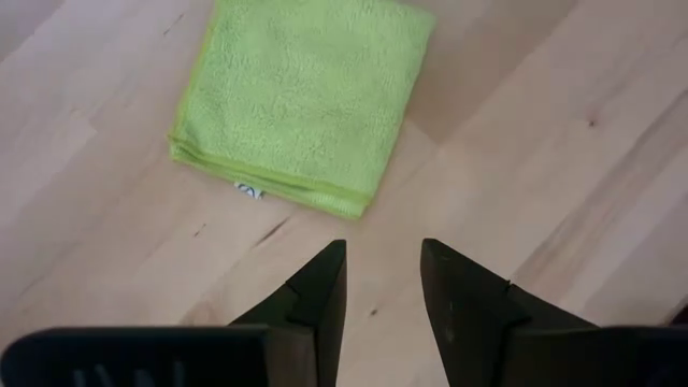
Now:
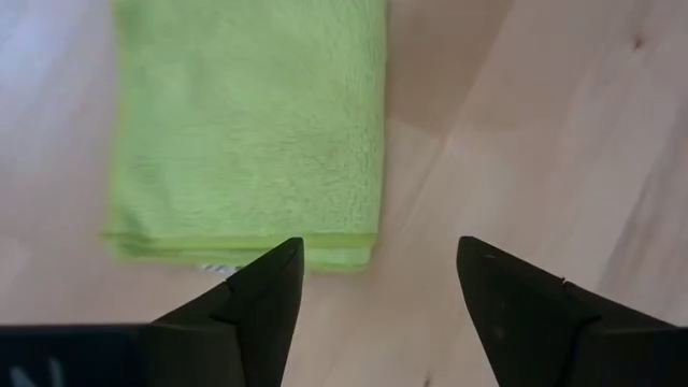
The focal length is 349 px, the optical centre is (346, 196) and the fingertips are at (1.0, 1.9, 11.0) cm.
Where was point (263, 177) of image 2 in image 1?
[302, 133]
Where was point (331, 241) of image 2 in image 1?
[340, 193]
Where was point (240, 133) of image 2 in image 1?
[293, 95]
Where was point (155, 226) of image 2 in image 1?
[209, 143]
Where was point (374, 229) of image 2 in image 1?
[372, 194]
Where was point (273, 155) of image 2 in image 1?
[314, 119]
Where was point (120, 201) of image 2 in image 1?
[187, 116]
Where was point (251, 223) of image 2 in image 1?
[284, 163]
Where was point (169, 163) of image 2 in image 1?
[232, 100]
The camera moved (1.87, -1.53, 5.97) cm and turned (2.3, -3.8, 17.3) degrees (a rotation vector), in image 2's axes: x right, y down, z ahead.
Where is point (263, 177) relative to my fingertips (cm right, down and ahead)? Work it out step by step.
In image 1: (302, 133)
Lens distortion: small
Corrected for the turn = (302, 133) rotated by (-2.3, 3.8, -17.3) degrees = (311, 160)
Disparity in x = 311 - 263 = 48 px
Pixels from centre = 311 - 346 = -35 px
Depth = (focal length * move right - pixels from centre * move ahead) / disparity = (349 * 1.87 - (-35) * 5.97) / 48 = (652.63 - (-208.95)) / 48 = 861.58 / 48 = 17.9 cm
Right of the camera = (x - centre x) * depth / focal length = (263 - 346) * 17.9 / 349 = -4.3 cm
Down from the camera = (y - centre y) * depth / focal length = (177 - 196) * 17.9 / 349 = -1.0 cm
From the fingertips = (right, down, depth) - fingertips = (-4.3, -1.0, 17.9) - (1.0, 1.9, 11.0) = (-5.3, -2.9, 6.9) cm
Between the fingers? no
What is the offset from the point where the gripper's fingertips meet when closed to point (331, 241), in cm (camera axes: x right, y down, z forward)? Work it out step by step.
In image 1: (340, 193)
Lens distortion: small
Corrected for the turn = (340, 193) rotated by (-2.3, 3.8, -17.3) degrees = (364, 205)
Disparity in y = 205 - 241 = -36 px
Pixels from centre = 205 - 196 = 9 px
Depth = (focal length * move down - pixels from centre * move ahead) / disparity = (349 * (-1.53) - 9 * 5.97) / (-36) = (-533.97 - 53.73) / (-36) = -587.7 / (-36) = 16.3 cm
Right of the camera = (x - centre x) * depth / focal length = (331 - 346) * 16.3 / 349 = -0.7 cm
Down from the camera = (y - centre y) * depth / focal length = (241 - 196) * 16.3 / 349 = 2.1 cm
From the fingertips = (right, down, depth) - fingertips = (-0.7, 2.1, 16.3) - (1.0, 1.9, 11.0) = (-1.7, 0.2, 5.3) cm
Between the fingers? no
